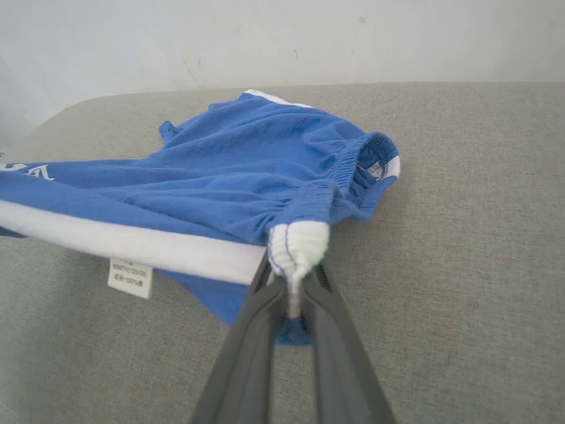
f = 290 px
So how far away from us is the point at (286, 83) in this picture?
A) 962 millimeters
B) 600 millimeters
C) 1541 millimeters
B) 600 millimeters
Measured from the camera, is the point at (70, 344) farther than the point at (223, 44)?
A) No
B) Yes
A) No
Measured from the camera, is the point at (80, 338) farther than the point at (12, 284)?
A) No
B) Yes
A) No
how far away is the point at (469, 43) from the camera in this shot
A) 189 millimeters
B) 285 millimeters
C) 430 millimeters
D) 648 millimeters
C) 430 millimeters
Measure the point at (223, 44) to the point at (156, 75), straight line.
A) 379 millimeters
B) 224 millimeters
B) 224 millimeters
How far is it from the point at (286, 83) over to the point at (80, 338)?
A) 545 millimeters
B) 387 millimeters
A) 545 millimeters
